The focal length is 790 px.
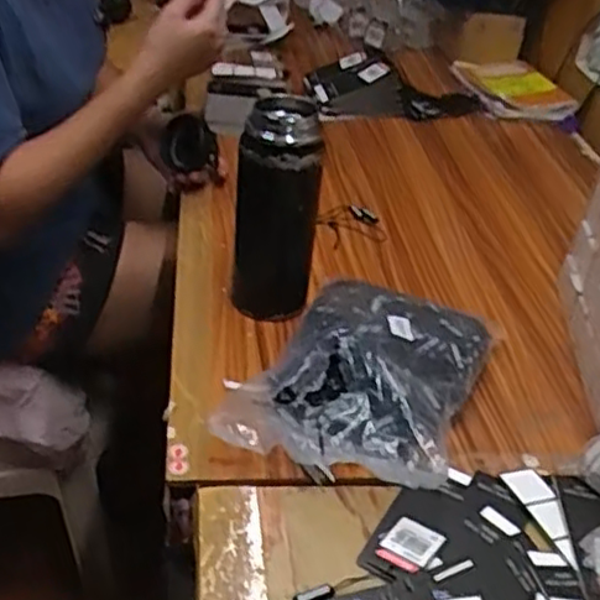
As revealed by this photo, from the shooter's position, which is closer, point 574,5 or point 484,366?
point 484,366

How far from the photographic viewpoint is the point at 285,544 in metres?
0.540

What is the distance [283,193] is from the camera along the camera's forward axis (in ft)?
2.284

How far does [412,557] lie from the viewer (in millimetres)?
536

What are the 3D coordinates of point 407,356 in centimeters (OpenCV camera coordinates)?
(9.1, 4.8, 66.6)

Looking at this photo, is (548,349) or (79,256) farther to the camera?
(79,256)

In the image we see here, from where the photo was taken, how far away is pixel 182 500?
600 millimetres

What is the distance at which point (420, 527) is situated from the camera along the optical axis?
555 millimetres

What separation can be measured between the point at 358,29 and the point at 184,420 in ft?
3.484

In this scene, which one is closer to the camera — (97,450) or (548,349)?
(548,349)

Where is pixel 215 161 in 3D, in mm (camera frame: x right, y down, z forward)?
(-106, -174, 994)

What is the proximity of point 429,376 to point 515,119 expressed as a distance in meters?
0.717

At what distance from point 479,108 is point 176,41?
609mm

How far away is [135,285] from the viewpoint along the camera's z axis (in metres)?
1.010

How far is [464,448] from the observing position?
0.656m

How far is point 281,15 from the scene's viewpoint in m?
1.489

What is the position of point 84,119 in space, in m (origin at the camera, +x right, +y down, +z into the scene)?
(-0.221, -0.186, 0.813)

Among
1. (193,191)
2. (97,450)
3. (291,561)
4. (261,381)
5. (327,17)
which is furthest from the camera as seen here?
(327,17)

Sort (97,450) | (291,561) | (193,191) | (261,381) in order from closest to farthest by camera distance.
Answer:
(291,561) → (261,381) → (193,191) → (97,450)

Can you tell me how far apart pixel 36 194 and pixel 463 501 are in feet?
1.819

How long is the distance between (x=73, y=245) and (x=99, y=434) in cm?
36.4

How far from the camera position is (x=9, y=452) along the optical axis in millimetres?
1147

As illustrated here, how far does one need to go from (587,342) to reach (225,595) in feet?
1.328
